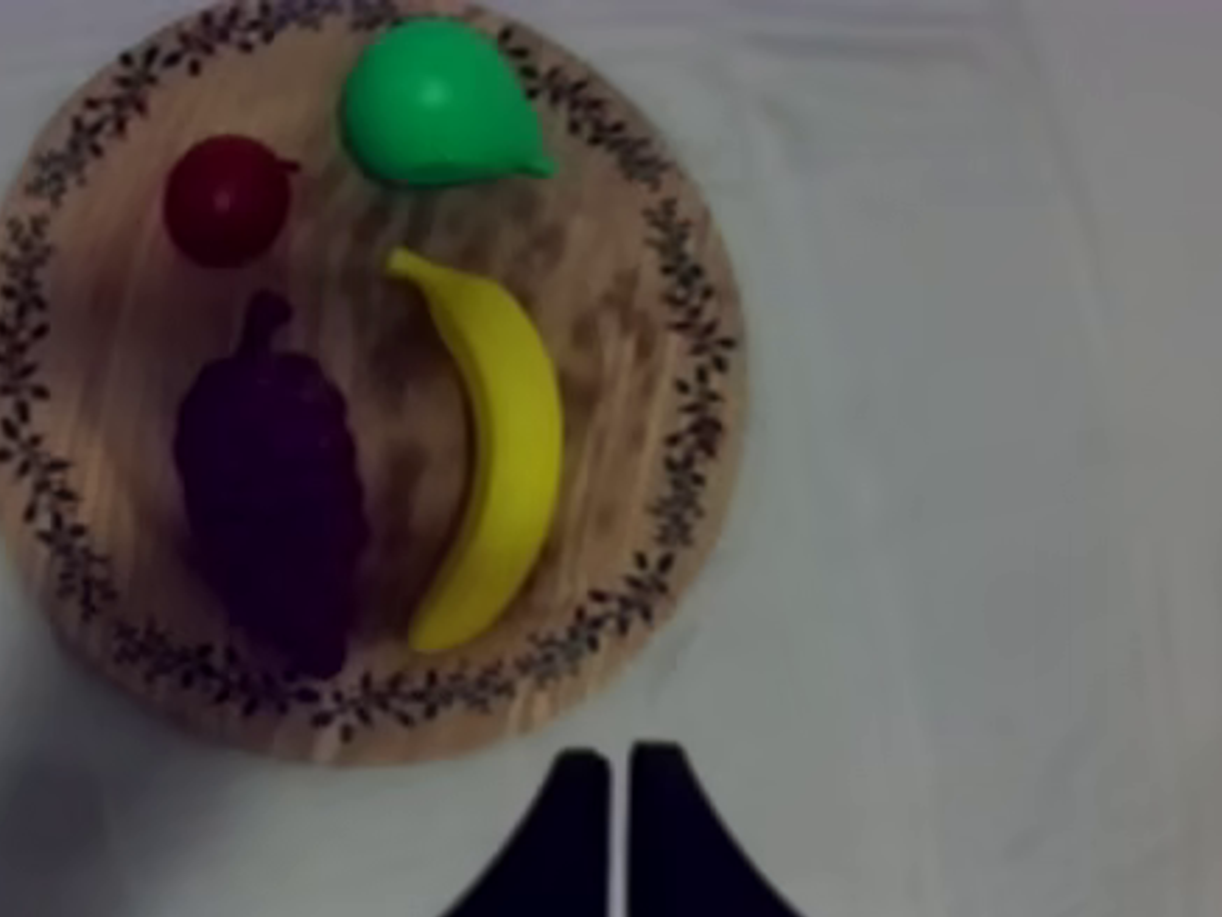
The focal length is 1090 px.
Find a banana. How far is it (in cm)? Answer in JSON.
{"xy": [487, 476], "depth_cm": 37.7}
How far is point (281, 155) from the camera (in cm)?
37.7
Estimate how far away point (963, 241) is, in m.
0.505
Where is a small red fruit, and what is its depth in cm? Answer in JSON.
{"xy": [225, 205], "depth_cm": 33.5}
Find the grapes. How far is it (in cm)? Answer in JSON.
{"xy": [269, 504], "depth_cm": 33.0}
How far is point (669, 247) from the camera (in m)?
0.433
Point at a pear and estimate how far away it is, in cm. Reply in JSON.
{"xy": [432, 110], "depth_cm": 35.5}
